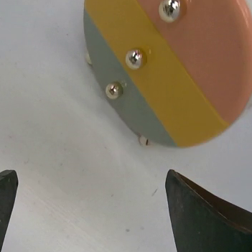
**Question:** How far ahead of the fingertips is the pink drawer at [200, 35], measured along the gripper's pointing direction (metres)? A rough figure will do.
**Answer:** approximately 0.14 m

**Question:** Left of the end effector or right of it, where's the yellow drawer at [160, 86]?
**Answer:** right

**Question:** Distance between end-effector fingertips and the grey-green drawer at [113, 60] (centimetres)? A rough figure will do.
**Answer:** approximately 22 cm

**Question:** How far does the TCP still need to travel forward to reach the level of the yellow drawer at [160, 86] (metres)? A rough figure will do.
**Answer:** approximately 0.15 m

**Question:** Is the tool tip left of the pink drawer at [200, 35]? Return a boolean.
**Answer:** true

